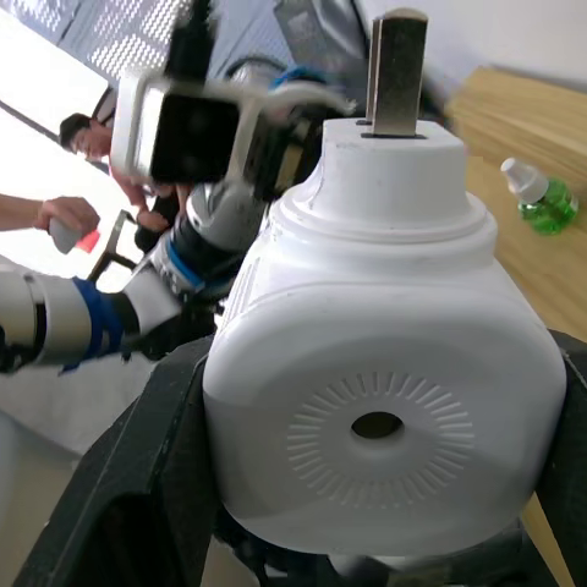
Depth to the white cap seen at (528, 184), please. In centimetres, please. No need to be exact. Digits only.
40
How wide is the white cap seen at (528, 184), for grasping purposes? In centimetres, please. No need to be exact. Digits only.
3
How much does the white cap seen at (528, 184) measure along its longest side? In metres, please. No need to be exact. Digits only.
0.04
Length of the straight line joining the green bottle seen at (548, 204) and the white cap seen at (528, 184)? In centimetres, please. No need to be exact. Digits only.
3
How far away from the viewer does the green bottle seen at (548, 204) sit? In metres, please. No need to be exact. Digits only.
0.40
